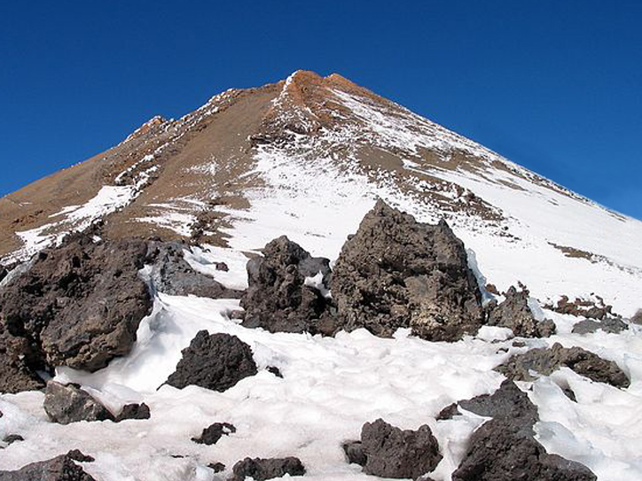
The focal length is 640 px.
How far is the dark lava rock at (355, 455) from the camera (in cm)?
590.2
